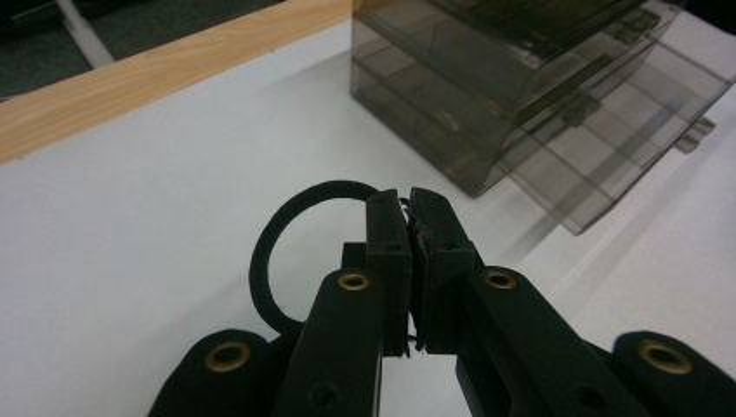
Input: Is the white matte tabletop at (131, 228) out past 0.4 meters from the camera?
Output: no
